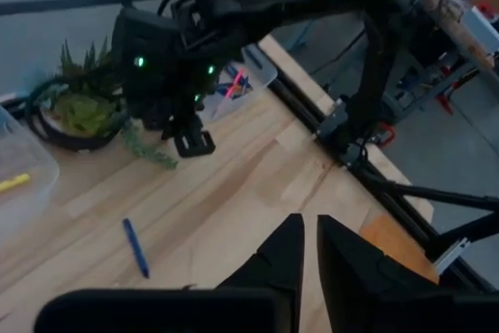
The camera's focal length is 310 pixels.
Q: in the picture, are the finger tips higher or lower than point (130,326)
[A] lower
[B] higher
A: B
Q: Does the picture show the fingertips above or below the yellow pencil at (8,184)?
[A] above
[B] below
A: B
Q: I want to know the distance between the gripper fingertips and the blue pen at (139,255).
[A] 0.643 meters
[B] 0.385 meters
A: B
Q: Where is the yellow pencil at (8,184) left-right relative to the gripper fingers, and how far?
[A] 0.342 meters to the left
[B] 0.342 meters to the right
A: A
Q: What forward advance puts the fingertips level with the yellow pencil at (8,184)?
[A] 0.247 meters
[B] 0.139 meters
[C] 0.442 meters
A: A
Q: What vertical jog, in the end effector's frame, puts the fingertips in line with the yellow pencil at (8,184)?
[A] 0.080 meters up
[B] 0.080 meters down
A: B
